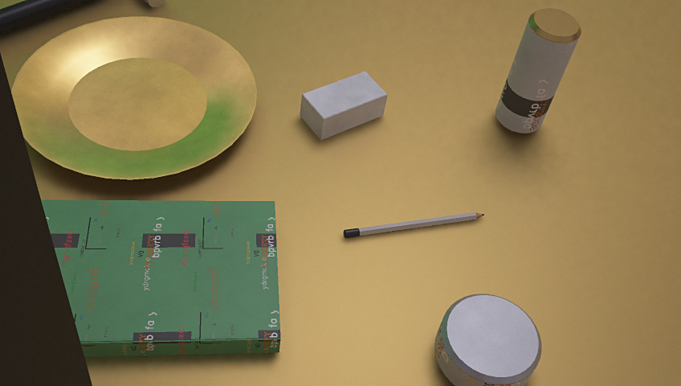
the book at (x=169, y=275) z-depth: 656 mm
the box at (x=343, y=104) camera distance: 804 mm
Distance (the book at (x=169, y=275), the box at (x=343, y=104)): 264 mm
direct distance the can at (x=537, y=69)–point (x=634, y=256): 208 mm
depth reading for the can at (x=537, y=69): 782 mm
